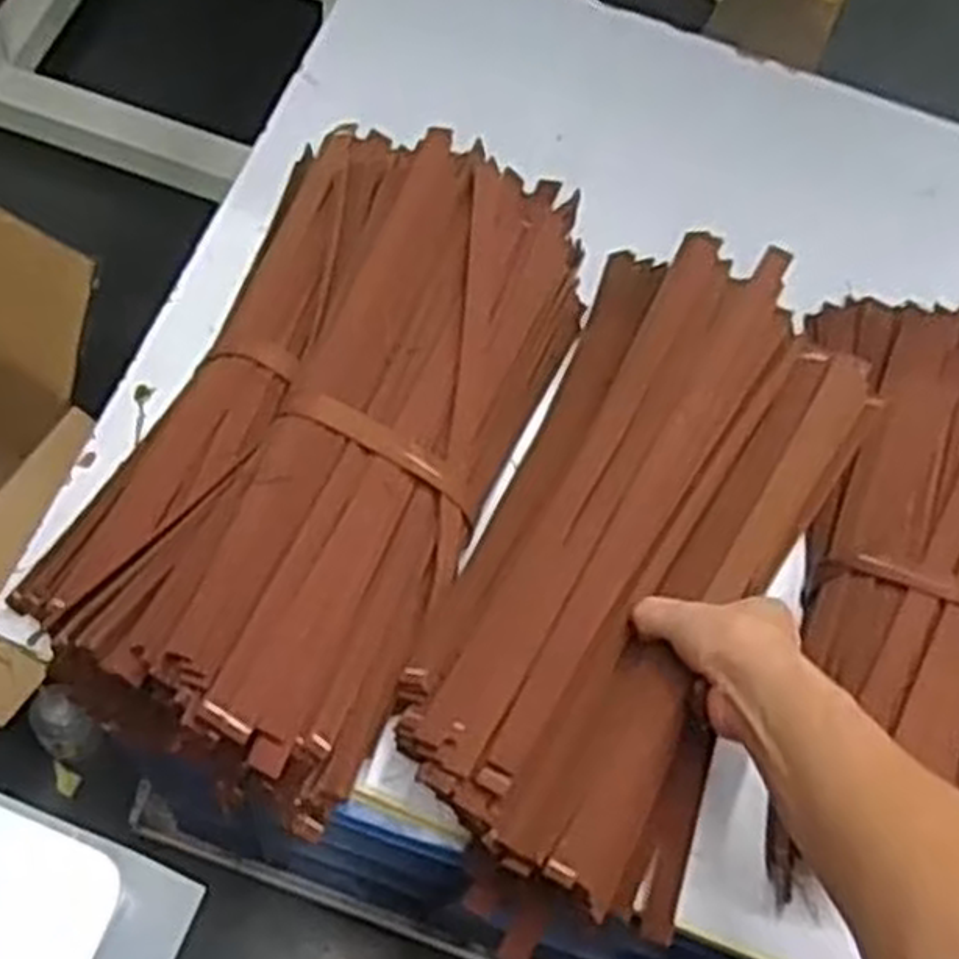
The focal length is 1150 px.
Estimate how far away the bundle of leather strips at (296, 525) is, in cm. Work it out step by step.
Edges: (485, 153), (144, 741)
Real size ≈ 38.7 cm
Size in pixels = √((485 - 144)² + (741 - 153)²) = 680 px
Depth = focal length · real size / size in pixels = 1150 · 38.7 / 680 = 65.4 cm
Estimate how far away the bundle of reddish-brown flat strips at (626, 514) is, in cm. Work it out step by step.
Edges: (773, 250), (527, 881)
Real size ≈ 38.1 cm
Size in pixels = √((773 - 527)² + (881 - 250)²) = 677 px
Depth = focal length · real size / size in pixels = 1150 · 38.1 / 677 = 64.7 cm
